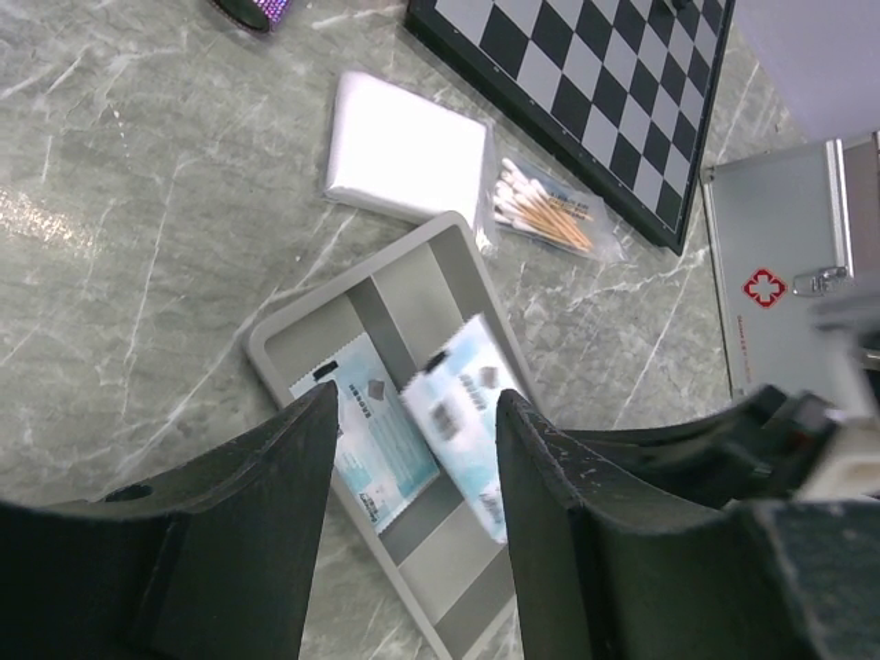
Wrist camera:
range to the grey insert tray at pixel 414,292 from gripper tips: 19 centimeters
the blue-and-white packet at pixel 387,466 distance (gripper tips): 17 centimeters
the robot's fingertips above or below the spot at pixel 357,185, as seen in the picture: below
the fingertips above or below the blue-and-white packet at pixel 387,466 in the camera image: above
